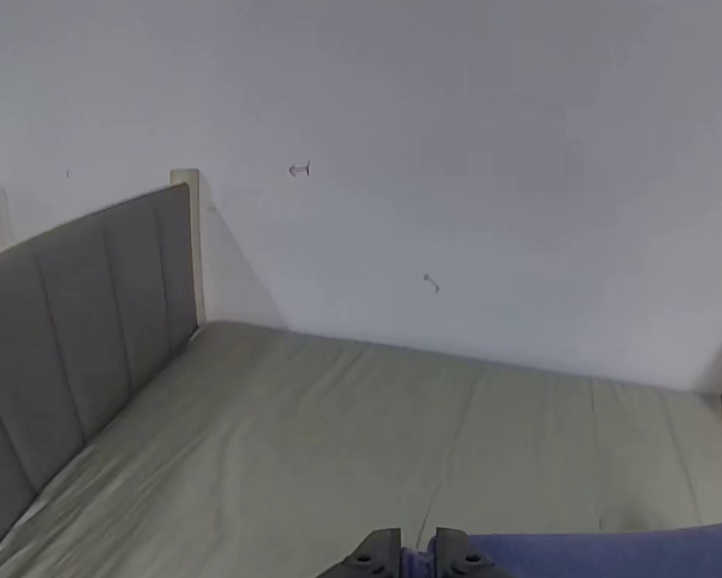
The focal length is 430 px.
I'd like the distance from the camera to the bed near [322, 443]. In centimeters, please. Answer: ~70.7 centimeters
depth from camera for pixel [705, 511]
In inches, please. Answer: ~21.3 inches
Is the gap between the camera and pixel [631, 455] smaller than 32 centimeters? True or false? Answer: False
